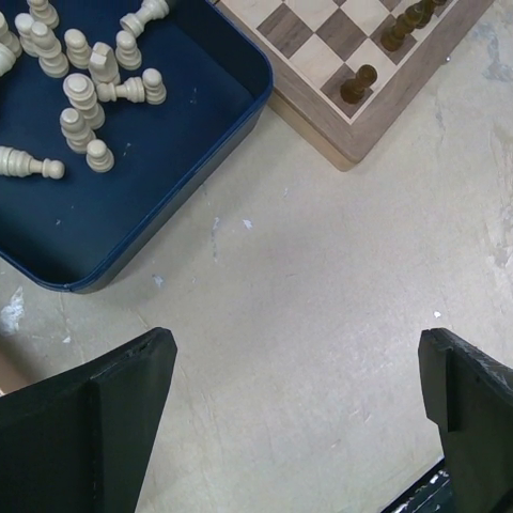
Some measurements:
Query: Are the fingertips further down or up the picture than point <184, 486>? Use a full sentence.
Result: The fingertips are further up in the picture.
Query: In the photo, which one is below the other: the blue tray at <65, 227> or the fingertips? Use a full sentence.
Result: In the photo, the fingertips are below the blue tray at <65, 227>.
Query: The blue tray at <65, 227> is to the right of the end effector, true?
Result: no
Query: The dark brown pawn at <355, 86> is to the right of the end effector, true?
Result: yes
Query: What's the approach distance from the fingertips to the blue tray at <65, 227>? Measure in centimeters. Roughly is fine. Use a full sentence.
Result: Moving straight along its axis, the tool tip reaches the level of the blue tray at <65, 227> after 13cm.
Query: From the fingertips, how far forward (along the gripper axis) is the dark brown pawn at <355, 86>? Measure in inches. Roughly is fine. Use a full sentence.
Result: Moving straight along its axis, the tool tip reaches the level of the dark brown pawn at <355, 86> after 9in.
